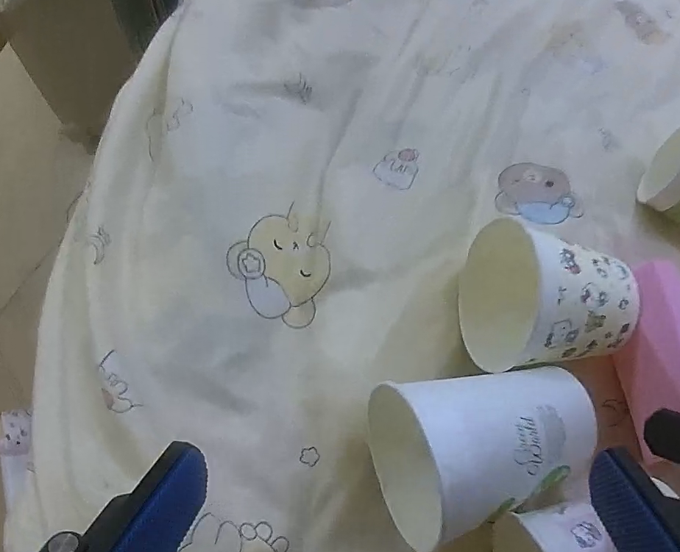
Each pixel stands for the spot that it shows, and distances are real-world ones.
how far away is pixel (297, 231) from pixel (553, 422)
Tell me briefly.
159 millimetres
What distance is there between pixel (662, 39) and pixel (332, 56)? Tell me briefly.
Looks like 347 millimetres.
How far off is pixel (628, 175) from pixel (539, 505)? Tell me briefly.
I'd say 235 millimetres.
